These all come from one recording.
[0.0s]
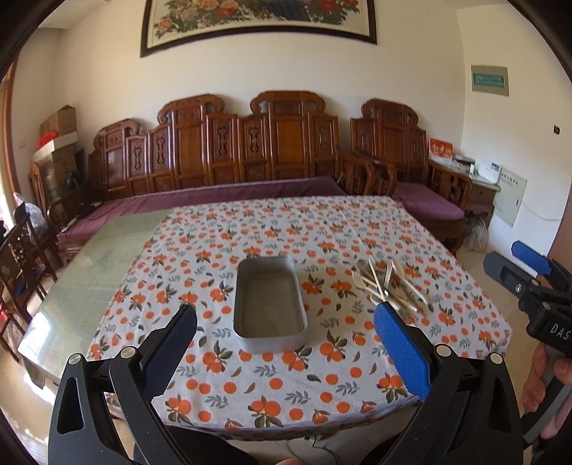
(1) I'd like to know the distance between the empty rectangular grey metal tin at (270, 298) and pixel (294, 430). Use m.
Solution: I get 0.272 m.
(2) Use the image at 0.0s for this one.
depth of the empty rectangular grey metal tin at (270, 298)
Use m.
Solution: About 0.453 m.
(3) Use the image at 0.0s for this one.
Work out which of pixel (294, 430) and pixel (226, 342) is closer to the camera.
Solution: Pixel (294, 430) sits closer.
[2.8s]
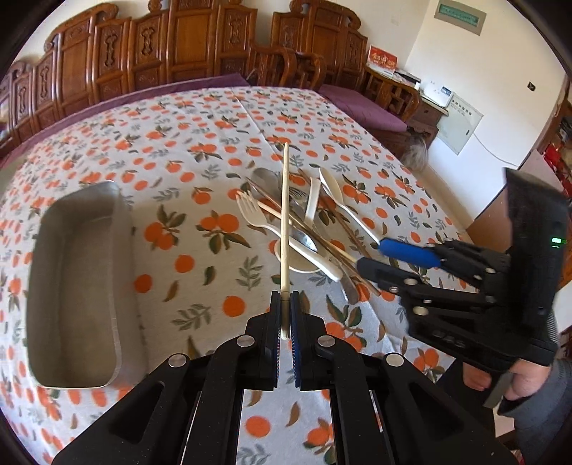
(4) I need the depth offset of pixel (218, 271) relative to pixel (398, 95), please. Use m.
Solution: Roughly -0.769 m.
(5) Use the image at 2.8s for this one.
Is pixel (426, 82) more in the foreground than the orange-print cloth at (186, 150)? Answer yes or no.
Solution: no
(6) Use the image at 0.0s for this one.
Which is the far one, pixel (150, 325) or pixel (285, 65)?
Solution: Pixel (285, 65) is further.
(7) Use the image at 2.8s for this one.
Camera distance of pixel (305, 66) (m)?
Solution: I'd estimate 0.708 m.
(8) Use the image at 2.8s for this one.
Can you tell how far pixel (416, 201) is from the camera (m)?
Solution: 0.357 m from the camera.
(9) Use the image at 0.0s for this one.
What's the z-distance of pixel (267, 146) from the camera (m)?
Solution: It's 1.398 m away.
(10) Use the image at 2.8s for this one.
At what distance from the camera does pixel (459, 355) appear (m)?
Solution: Roughly 0.080 m from the viewpoint.
